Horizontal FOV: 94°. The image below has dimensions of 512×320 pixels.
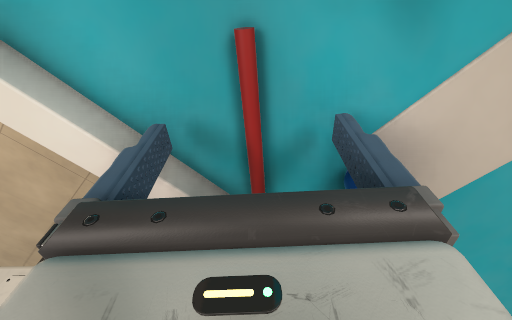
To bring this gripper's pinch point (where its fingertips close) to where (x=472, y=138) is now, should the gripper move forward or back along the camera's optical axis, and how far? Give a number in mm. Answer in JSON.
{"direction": "forward", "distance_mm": 22}

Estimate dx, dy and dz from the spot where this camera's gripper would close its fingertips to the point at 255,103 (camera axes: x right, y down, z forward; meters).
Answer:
(0.003, -0.018, -0.003)

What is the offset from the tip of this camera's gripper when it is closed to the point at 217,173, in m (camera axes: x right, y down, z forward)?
(-0.029, 0.031, 0.043)

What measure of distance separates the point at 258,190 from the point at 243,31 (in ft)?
0.388

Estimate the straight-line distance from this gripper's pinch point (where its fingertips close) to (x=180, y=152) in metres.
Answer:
0.067

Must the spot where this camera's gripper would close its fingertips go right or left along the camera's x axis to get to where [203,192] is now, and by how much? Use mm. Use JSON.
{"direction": "left", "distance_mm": 39}

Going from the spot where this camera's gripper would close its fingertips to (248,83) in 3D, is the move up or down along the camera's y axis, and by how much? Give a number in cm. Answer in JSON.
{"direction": "up", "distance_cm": 2.9}

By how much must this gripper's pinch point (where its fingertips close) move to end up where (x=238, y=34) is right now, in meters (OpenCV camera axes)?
(-0.006, -0.052, -0.026)

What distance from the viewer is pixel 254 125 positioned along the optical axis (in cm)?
16.8

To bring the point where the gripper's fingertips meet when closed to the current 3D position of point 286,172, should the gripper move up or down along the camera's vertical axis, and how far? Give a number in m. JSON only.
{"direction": "down", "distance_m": 0.030}

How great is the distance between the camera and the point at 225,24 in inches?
5.65

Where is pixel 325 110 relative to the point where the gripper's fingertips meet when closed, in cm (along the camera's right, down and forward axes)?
(5.4, -1.7, 1.1)

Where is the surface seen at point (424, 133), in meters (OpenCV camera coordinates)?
(0.127, -0.020, 0.182)

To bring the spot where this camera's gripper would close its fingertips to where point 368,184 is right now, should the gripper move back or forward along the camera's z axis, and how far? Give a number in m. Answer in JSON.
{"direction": "back", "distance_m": 0.051}

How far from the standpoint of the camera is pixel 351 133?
0.133 metres

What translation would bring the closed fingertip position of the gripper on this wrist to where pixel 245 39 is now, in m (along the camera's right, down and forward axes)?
(-0.002, -0.050, -0.025)

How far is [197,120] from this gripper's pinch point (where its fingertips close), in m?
0.044

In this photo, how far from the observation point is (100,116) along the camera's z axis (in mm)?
167
